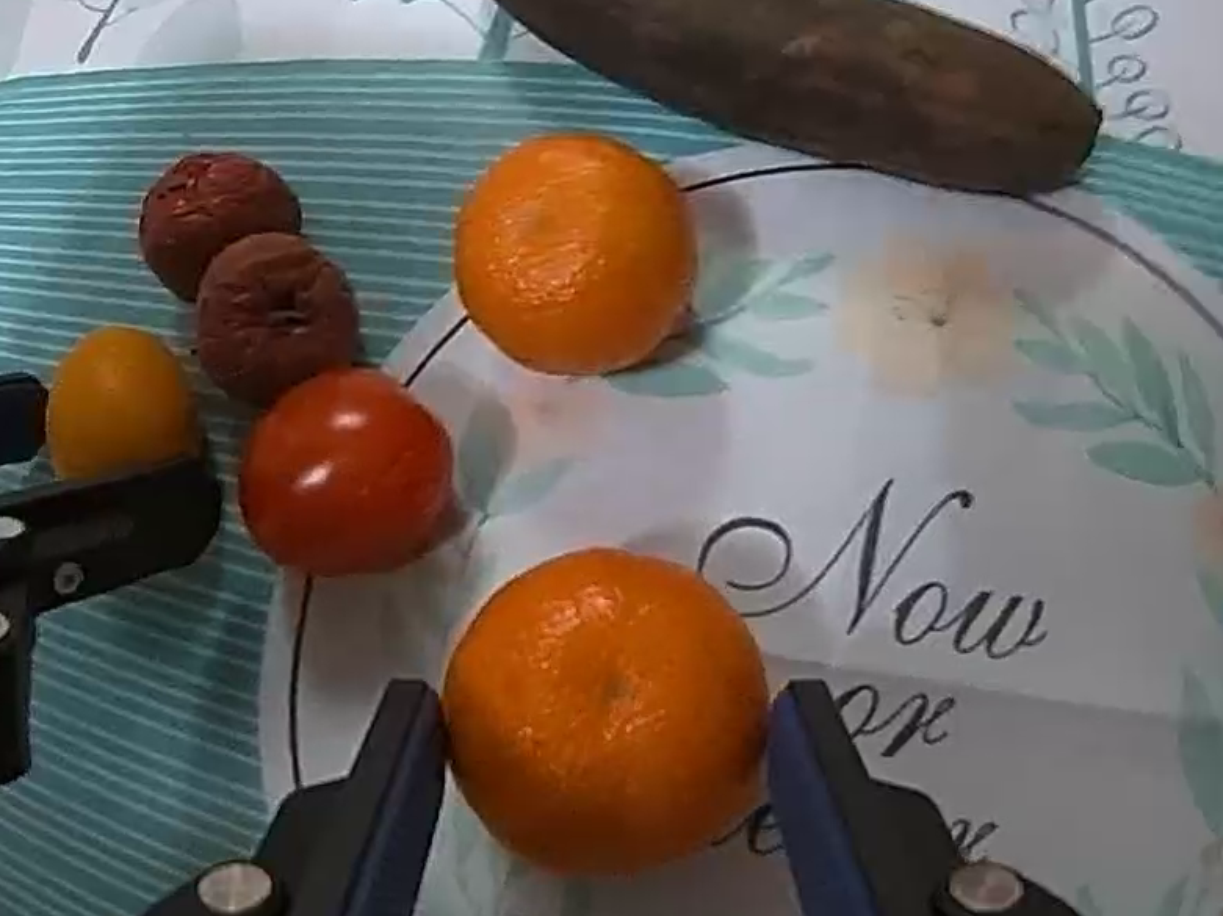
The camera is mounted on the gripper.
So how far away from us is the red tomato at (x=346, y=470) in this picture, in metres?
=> 0.142 metres
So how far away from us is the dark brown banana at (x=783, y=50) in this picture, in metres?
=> 0.148 metres
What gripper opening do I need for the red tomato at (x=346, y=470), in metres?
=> 0.035 metres
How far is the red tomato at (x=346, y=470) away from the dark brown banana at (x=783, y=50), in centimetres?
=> 9.8 centimetres
